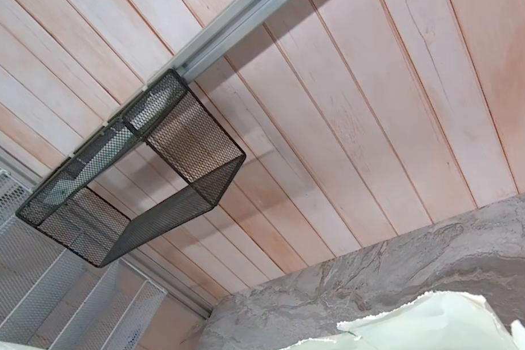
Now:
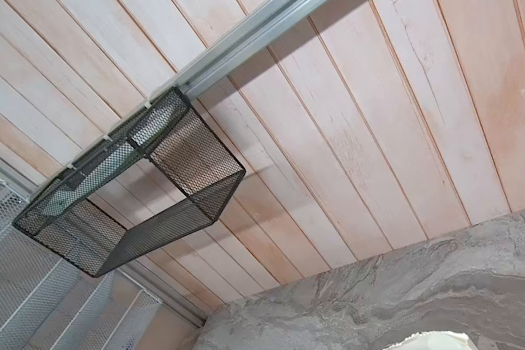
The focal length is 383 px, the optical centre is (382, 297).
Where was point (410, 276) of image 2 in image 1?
[414, 261]
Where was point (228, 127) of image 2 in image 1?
[228, 111]
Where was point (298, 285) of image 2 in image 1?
[302, 274]
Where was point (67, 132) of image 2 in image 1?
[68, 121]
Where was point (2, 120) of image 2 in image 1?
[4, 111]
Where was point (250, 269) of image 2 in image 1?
[254, 259]
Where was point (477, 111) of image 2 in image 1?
[481, 87]
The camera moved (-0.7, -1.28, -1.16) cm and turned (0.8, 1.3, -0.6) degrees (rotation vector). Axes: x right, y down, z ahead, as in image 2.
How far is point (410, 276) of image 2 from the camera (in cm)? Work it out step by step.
Same point in image 1: (414, 261)
Lens distortion: small
Without the rotation = (414, 261) rotated by (-0.8, -1.3, 0.6) degrees = (406, 267)
Parallax in y = 267 - 276 = -9 px, too small to triangulate
Estimated depth ≈ 63.2 cm
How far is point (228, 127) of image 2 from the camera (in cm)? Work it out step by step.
Same point in image 1: (228, 111)
Lens distortion: small, but non-square pixels can throw off triangulation
Estimated depth ≈ 57.6 cm
